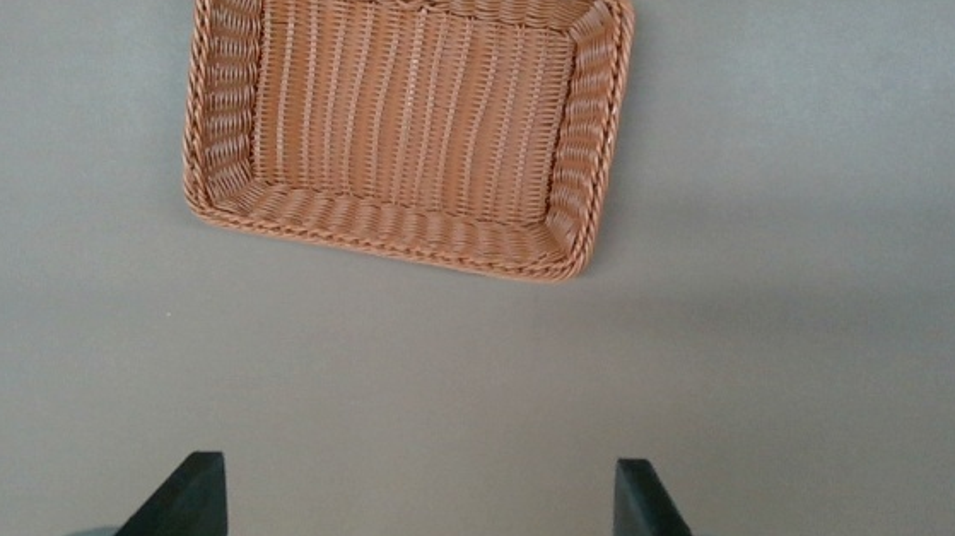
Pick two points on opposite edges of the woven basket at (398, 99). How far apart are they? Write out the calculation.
Real span ≈ 34.3 cm
Opposite edges: (191, 63), (613, 137)
Span in the image = sqrt((613 - 191)^2 + (137 - 63)^2) = 428 px
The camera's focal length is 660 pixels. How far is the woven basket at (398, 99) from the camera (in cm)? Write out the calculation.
Depth = focal length * real span / span in the image = 660 * 34.3 / 428 = 52.9 cm
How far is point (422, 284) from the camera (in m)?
0.620
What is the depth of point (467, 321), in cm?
62.5
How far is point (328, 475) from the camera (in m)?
0.658
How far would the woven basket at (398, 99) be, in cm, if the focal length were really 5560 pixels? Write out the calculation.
Depth = focal length * real span / span in the image = 5560 * 34.3 / 428 = 445.6 cm
